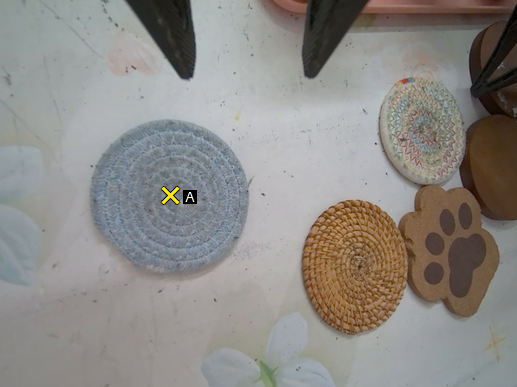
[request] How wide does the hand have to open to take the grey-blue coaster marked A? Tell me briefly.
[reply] 10.9 centimetres, roughly.
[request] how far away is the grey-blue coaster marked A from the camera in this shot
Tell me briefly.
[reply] Around 18.0 centimetres.
